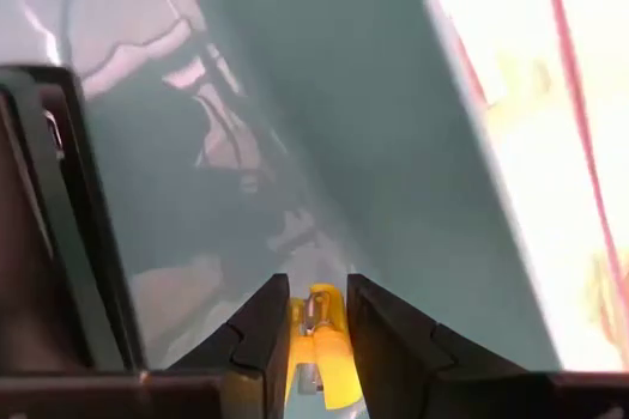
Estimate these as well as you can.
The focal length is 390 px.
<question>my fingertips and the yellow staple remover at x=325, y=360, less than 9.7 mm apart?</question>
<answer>nope</answer>
